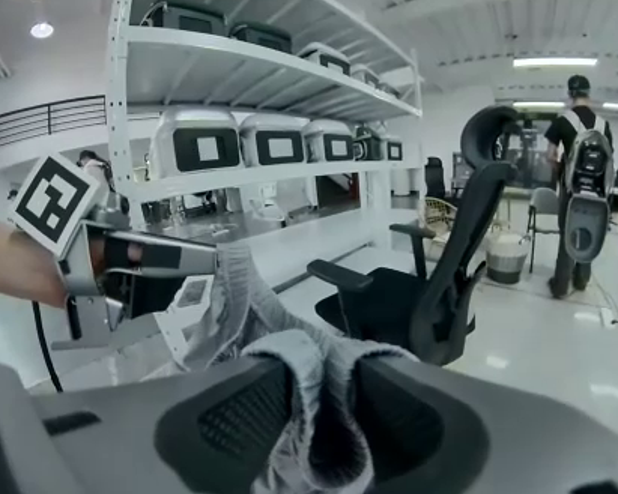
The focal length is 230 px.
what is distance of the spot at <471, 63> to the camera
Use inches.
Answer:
I'd estimate 102.5in.
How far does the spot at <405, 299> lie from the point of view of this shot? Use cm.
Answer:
The spot at <405, 299> sits about 93.4cm away.
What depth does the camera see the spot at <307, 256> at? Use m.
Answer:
I'd say 0.960m.
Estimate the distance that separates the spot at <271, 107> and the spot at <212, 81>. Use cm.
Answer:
About 54.1cm apart.
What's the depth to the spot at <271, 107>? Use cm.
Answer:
Approximately 126.4cm.
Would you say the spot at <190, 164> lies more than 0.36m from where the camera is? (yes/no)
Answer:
Yes.
